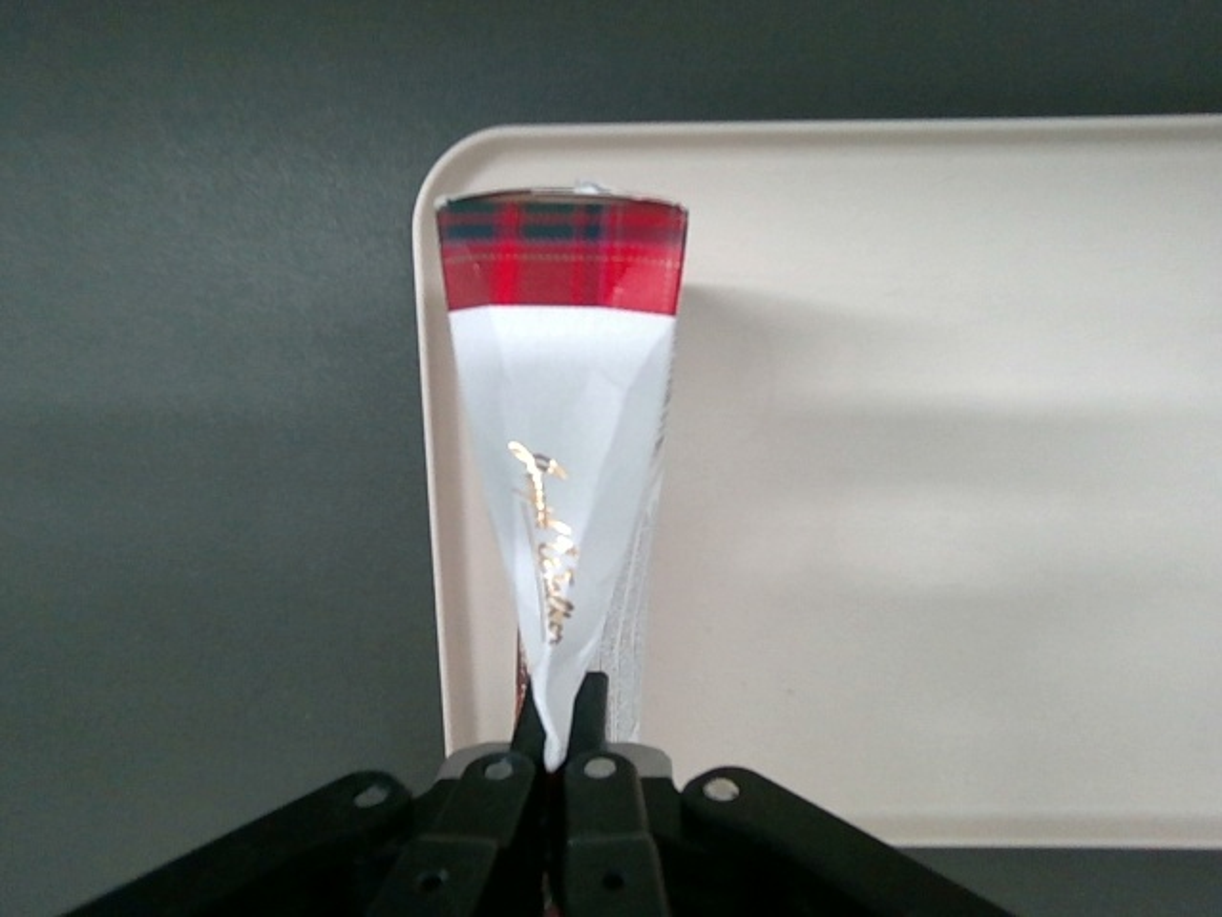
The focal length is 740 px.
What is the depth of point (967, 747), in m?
0.288
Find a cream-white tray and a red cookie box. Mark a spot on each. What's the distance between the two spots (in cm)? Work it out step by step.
Cream-white tray: at (915, 476), depth ≈ 26.8 cm
Red cookie box: at (566, 461), depth ≈ 13.2 cm
Gap across the image ≈ 11.7 cm
Depth gap = 26.8 - 13.2 = 13.6 cm
Distance = sqrt(gap across the image^2 + depth gap^2) = sqrt(11.7^2 + 13.6^2) = 17.9 cm
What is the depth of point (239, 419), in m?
0.273
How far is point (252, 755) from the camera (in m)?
0.300
